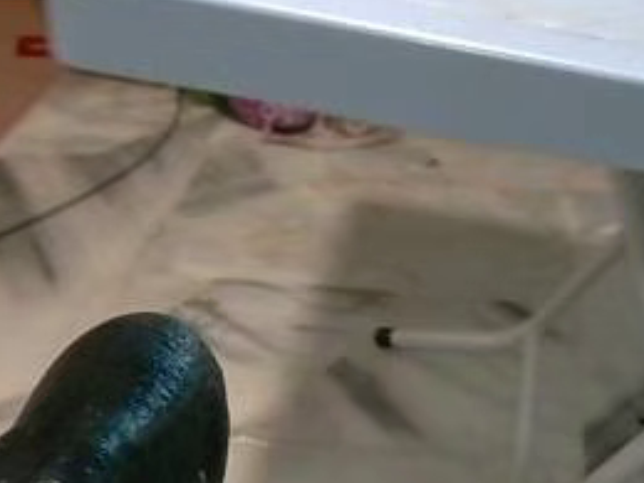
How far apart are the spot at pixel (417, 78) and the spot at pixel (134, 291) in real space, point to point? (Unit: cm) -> 101.7
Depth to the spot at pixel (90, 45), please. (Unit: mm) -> 416
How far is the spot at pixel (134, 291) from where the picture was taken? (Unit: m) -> 1.362
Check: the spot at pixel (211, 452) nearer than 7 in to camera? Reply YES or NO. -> YES.
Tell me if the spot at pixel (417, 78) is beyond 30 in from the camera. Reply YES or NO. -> NO.
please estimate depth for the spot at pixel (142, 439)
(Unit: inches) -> 3.3
